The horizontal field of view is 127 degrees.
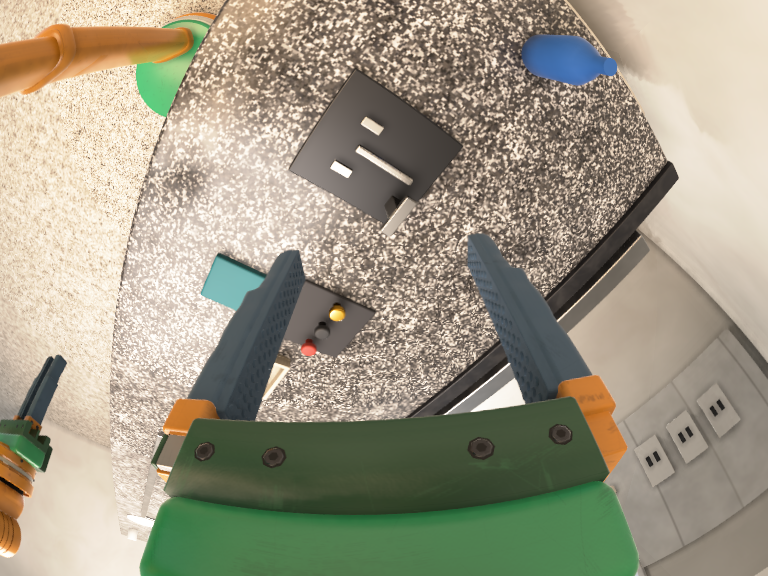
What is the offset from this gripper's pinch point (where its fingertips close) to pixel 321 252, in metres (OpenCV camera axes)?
(-0.095, -0.039, 0.355)

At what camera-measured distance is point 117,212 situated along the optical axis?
50.07 inches

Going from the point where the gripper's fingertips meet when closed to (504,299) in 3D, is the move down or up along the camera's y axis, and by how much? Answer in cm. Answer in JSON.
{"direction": "down", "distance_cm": 1.9}

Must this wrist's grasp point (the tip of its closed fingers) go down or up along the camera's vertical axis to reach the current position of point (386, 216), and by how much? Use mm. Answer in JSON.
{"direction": "up", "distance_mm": 87}

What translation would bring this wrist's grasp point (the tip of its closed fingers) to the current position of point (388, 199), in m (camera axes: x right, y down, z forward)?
(0.006, -0.108, 0.307)

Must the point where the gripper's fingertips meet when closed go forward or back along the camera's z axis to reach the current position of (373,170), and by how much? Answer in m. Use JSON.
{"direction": "forward", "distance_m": 0.278}

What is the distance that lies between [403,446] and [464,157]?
46.5 cm

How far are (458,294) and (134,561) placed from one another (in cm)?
384.7

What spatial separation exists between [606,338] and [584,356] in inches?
6.22

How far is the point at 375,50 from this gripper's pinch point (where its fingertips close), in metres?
0.33

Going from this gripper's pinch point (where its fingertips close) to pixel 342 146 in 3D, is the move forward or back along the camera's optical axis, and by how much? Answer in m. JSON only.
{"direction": "forward", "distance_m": 0.252}

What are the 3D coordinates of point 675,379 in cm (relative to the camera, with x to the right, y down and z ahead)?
(132.2, 41.5, 114.8)

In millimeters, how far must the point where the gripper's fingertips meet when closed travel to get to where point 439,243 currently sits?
387

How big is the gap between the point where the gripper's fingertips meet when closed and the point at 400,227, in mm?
356

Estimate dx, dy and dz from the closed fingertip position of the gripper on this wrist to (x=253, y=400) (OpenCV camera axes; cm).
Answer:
(-4.0, 5.0, -7.0)

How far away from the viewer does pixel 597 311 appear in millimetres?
1683

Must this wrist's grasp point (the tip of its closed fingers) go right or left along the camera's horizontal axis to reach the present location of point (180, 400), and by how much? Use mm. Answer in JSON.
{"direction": "left", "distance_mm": 54}

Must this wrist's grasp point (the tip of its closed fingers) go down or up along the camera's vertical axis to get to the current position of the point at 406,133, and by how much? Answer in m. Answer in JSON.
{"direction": "up", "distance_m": 0.185}

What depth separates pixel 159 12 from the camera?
811mm

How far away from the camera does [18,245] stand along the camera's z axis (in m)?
1.21
